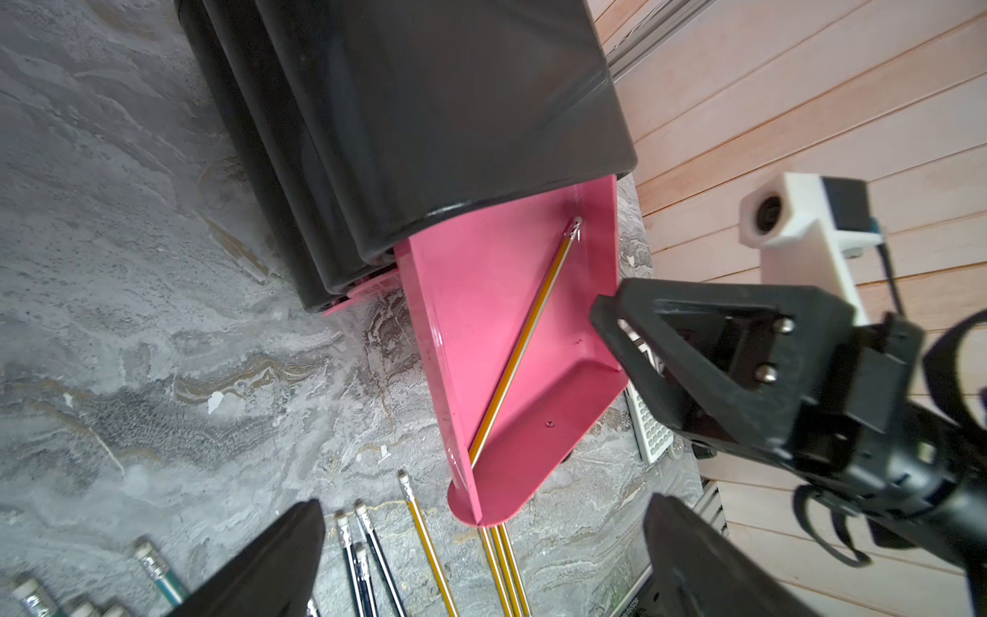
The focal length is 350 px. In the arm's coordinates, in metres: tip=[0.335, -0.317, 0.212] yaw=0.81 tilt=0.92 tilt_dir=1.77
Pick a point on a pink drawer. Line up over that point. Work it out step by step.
Pink drawer: pixel (481, 278)
Going straight down, the gripper lands at: (319, 446)
Gap right in the picture ≈ 0.052 m
Gap up in the picture ≈ 0.094 m
Picture right, in the arm's axes = (cos(yaw), sin(yaw)) = (cos(0.81), sin(0.81)) = (0.689, 0.724)
Picture up, in the arm's axes = (-sin(yaw), cos(yaw)) = (-0.724, 0.689)
Move = gap right * picture right + gap up * picture up = 0.052 * (0.689, 0.724) + 0.094 * (-0.724, 0.689) = (-0.032, 0.102) m
Target = tip + move = (0.335, -0.317) + (-0.032, 0.102) = (0.303, -0.215) m
Distance to move = sqrt((-0.032)^2 + 0.102^2) = 0.107 m
Already lined up (within 0.02 m)? 0.107 >= 0.02, so no
